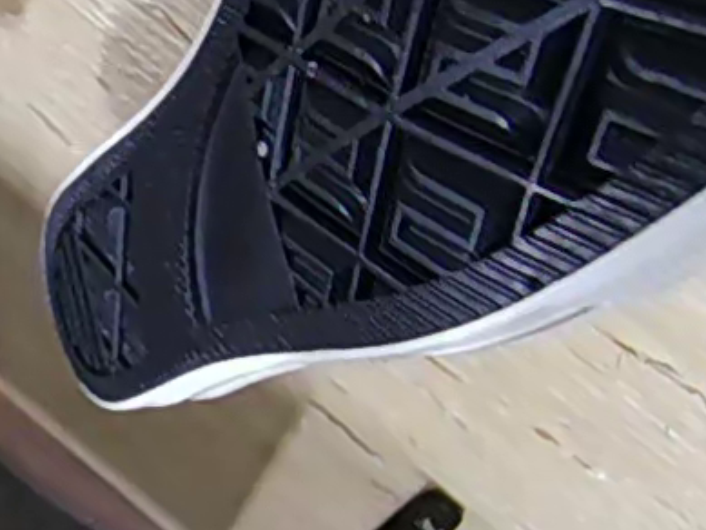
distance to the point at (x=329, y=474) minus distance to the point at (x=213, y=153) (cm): 18.0
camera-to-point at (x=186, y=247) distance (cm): 19.2
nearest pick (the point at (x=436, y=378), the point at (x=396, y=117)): point at (x=396, y=117)
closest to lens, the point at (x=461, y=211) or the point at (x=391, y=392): point at (x=461, y=211)
